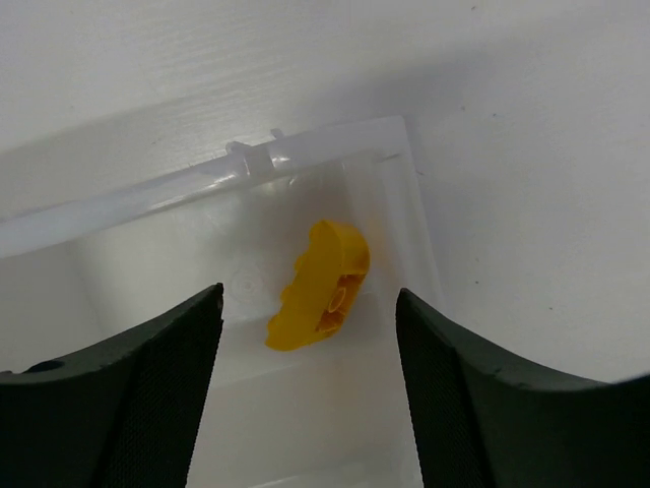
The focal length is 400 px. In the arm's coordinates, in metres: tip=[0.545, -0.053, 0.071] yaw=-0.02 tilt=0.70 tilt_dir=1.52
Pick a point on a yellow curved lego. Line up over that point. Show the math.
Yellow curved lego: pixel (320, 288)
Spot straight below the gripper: (309, 277)
Offset right in the image ≈ 0.004 m
Offset up in the image ≈ -0.004 m
Image right, in the arm's axes = (cos(yaw), sin(yaw)) = (cos(-0.02), sin(-0.02)) = (1.000, -0.020)
Image up, in the arm's axes = (-sin(yaw), cos(yaw)) = (0.020, 1.000)
Move = offset right * image right + offset up * image up = 0.004 * (1.000, -0.020) + (-0.004) * (0.020, 1.000) = (0.004, -0.004) m
Goal = tip + move = (0.545, -0.053) + (0.004, -0.004) = (0.549, -0.057) m
Distance to move = sqrt(0.004^2 + (-0.004)^2) = 0.006 m
Lined up before moving (within 0.02 m)? 0.006 < 0.02, so yes
